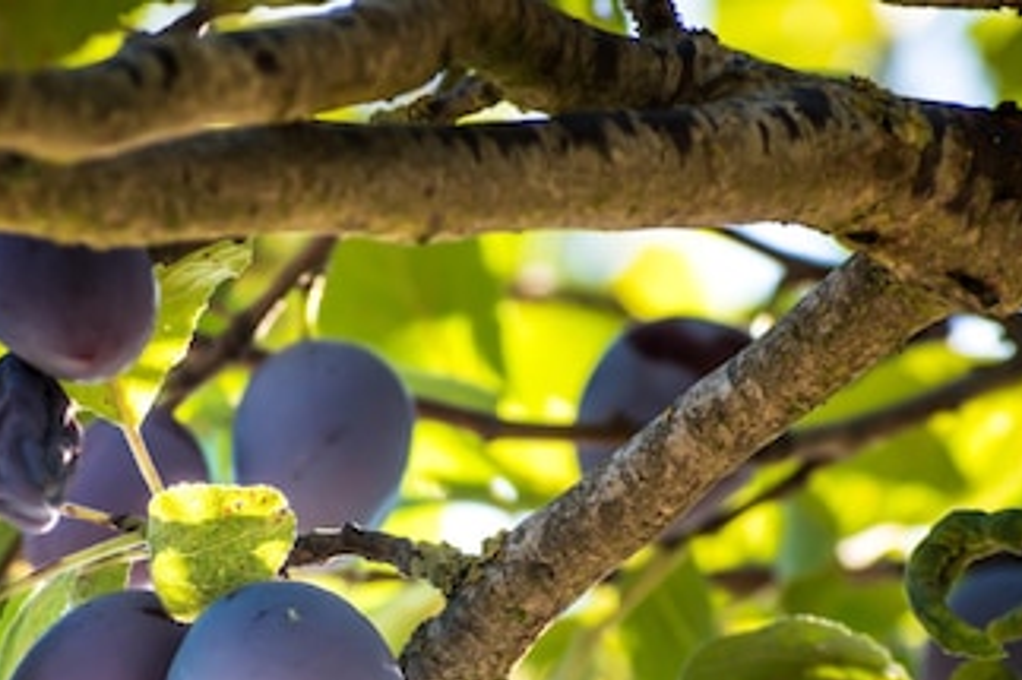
Could you tell me how long the plum stem at (137,438) is in the real world (centimeters)? No need to be exact.
Answer:
2
How far apart, point to point, are the twig at (390,555) and the plum stem at (137,438) (centimeters)? No need to be exact.
Answer:
5
Give me the range from the camera to the plum stem at (137,438). [centimeters] No need to be exact.
Answer:
66
